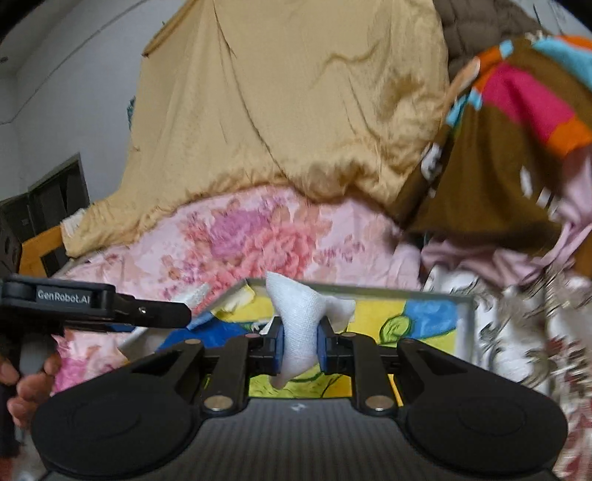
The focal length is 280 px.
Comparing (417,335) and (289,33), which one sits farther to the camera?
(289,33)

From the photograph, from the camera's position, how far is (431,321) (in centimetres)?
27.7

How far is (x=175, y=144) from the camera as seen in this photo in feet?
2.377

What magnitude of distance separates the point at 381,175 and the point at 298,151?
0.197 meters

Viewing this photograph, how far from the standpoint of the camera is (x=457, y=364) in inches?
2.70

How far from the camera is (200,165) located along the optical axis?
0.679 m

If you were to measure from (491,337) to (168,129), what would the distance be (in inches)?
41.49

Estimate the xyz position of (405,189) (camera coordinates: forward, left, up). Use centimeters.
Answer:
(41.0, -17.0, 10.9)

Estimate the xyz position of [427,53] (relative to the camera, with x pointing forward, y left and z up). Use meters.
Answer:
(0.391, -0.257, 0.406)

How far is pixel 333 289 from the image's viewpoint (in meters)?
0.370

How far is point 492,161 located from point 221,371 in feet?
1.092

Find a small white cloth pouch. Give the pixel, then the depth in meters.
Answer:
(300,318), 0.124 meters

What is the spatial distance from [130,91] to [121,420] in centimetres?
149.7

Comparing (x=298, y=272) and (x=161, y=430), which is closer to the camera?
(x=161, y=430)

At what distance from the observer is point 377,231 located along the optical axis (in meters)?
0.499

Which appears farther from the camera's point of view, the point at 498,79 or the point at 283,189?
the point at 283,189

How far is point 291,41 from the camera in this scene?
71.1 cm

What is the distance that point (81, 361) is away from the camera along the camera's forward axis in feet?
1.015
